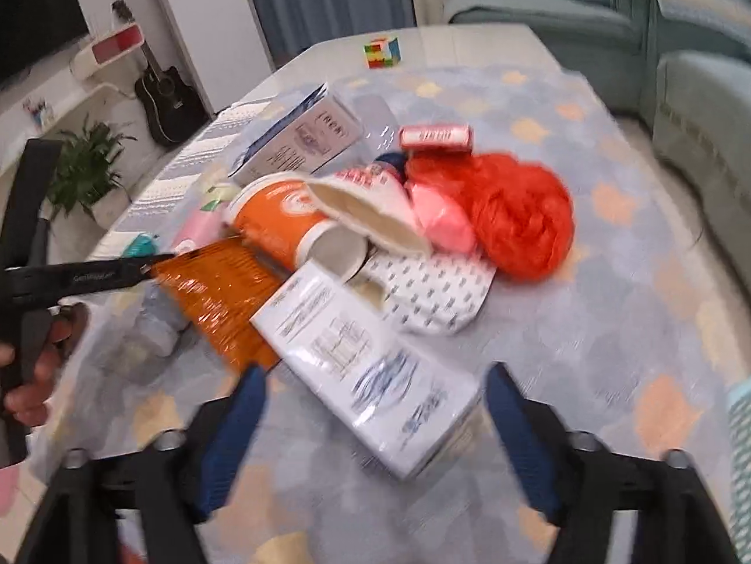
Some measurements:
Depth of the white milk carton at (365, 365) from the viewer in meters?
It's roughly 0.173 m from the lens.
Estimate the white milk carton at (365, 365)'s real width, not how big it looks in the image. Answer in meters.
Something like 0.051 m.
